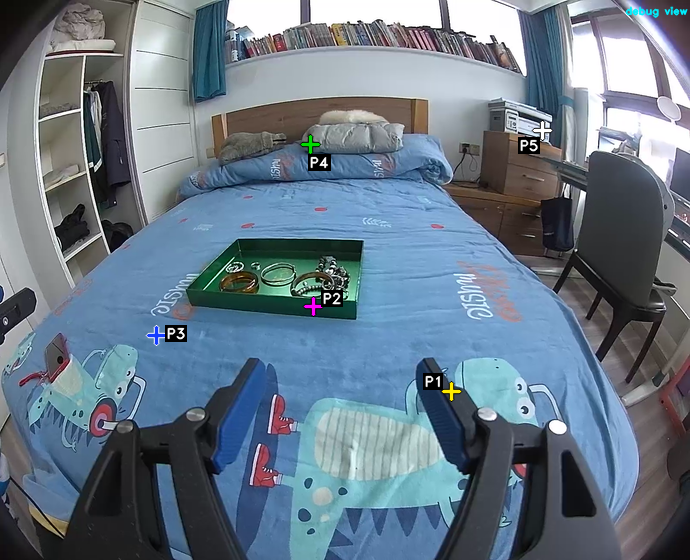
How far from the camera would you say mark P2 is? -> 39.2 cm
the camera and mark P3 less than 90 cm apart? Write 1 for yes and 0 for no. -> 1
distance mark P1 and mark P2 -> 31.8 cm
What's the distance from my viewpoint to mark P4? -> 124.4 cm
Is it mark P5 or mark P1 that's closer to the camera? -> mark P1
